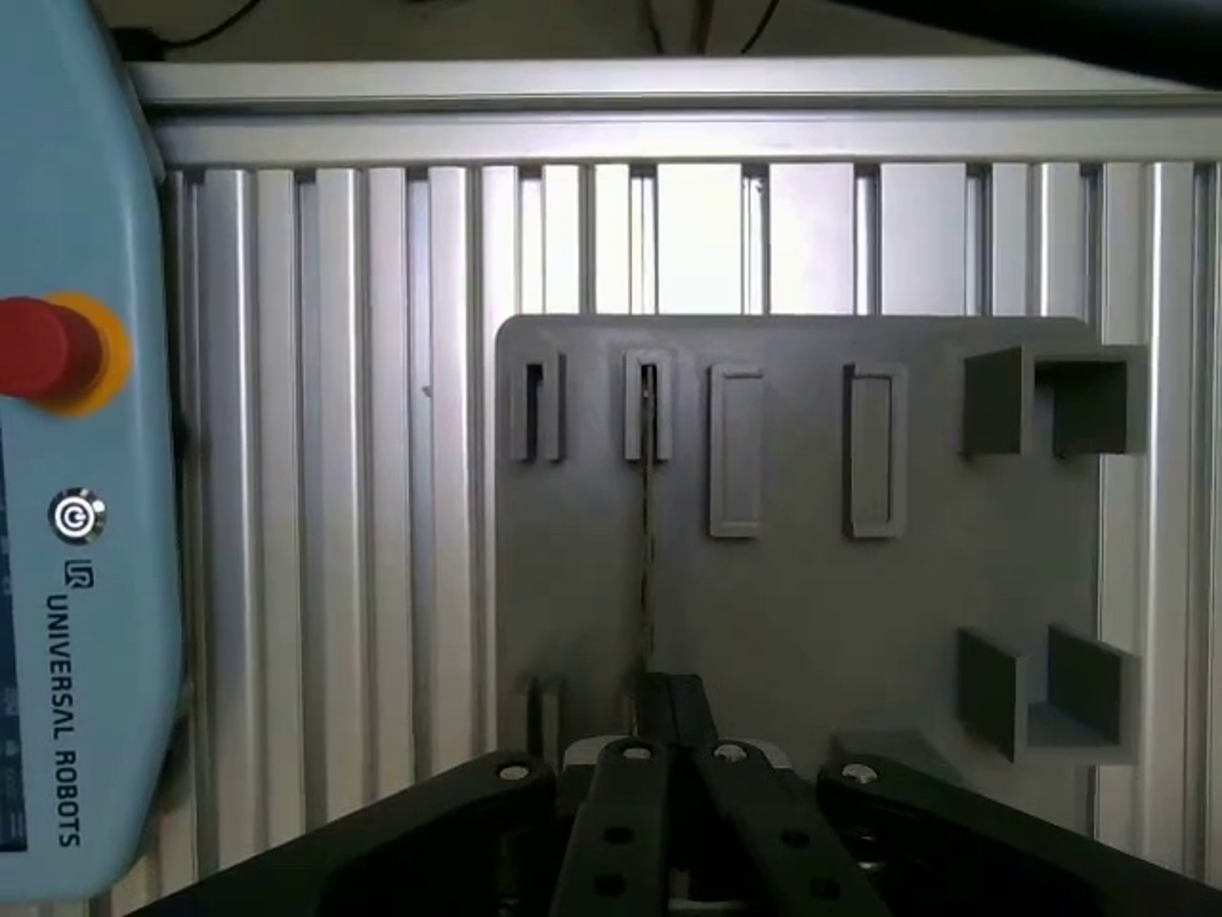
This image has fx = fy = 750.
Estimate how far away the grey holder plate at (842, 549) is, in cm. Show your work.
Physical span ≈ 20.8 cm
Opposite edges: (497, 555), (1092, 573)
Apparent span = √((1092 - 497)² + (573 - 555)²) = 595 px
Depth = focal length × physical span / apparent span = 750 × 20.8 / 595 = 26.2 cm
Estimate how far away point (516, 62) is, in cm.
26.4
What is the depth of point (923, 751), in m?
0.25
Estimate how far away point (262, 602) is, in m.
0.27
